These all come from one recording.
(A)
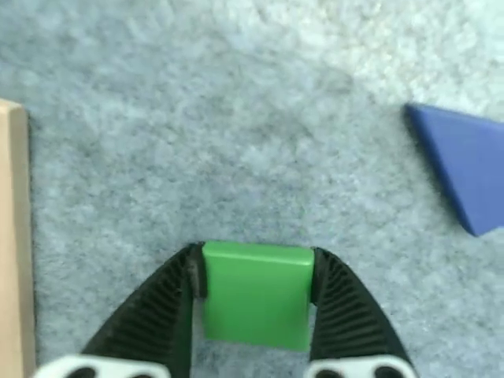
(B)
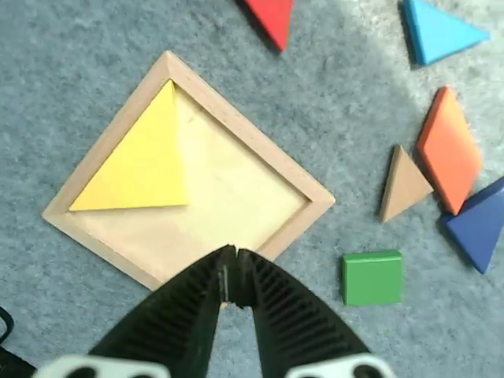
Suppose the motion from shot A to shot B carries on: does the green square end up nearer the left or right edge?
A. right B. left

A.

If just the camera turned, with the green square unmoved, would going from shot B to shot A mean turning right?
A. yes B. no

A.

